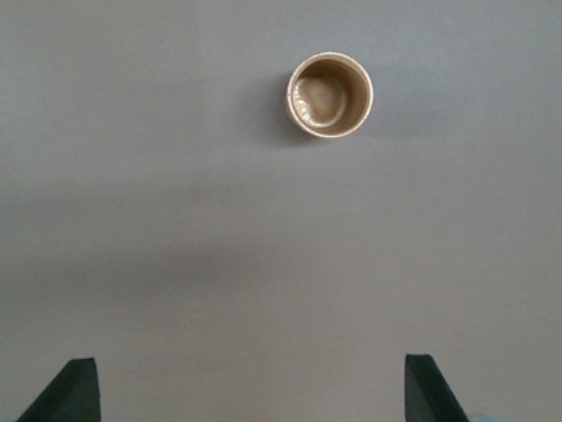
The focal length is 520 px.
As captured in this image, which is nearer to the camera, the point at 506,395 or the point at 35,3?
the point at 35,3

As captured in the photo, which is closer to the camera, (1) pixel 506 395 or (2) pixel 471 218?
(2) pixel 471 218

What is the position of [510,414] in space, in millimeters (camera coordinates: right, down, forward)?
(291, 258, 671)

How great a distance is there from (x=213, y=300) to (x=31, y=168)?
26.7 centimetres

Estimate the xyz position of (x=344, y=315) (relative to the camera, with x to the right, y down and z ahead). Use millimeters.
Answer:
(78, 127, 648)

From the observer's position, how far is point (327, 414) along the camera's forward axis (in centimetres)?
67.1

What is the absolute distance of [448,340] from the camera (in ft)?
2.144

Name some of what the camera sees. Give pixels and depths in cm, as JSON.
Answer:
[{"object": "orange-brown cup", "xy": [331, 94], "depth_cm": 58.5}]

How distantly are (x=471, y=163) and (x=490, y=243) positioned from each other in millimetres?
102

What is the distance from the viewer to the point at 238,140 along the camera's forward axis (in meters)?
0.609

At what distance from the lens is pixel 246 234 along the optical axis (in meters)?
0.629

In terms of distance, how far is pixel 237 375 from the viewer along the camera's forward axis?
66.1cm

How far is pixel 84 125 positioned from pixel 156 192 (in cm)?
11.5

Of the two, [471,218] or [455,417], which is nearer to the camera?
[455,417]

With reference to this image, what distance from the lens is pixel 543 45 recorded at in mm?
587

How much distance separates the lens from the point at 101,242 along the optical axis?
63.1 cm

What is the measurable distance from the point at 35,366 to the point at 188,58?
1.384 ft

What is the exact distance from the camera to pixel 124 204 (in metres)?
0.623
